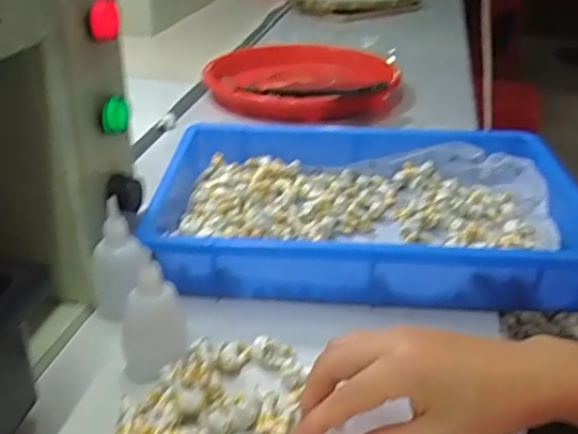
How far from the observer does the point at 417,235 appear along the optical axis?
0.558m

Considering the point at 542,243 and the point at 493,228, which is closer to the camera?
the point at 542,243

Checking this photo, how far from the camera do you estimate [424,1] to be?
1401mm

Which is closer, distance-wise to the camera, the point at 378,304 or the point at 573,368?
the point at 573,368

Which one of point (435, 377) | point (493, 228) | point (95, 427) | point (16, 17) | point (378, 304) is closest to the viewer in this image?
point (435, 377)

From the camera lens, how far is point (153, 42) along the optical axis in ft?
3.938

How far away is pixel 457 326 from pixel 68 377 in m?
0.297

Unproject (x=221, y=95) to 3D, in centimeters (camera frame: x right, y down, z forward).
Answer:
(-9.6, -17.0, 85.0)

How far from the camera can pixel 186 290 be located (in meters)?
0.481

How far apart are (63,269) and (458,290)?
300 mm

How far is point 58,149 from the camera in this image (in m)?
0.397

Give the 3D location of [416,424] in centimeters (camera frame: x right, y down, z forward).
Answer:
(6.5, 10.6, 30.6)

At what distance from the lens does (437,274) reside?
1.488ft

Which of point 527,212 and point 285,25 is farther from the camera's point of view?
point 285,25

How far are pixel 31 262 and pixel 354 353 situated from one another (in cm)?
24.5

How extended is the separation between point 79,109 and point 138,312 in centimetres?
14.9

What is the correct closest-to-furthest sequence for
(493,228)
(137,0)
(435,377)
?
(435,377)
(493,228)
(137,0)

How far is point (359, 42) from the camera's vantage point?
4.447 feet

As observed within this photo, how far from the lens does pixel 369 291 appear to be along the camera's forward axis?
18.56 inches

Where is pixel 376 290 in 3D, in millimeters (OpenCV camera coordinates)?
(68, 57, 470)

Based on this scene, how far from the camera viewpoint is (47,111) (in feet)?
1.247

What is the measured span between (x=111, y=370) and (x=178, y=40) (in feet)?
3.142

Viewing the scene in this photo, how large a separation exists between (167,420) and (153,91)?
64.7 centimetres
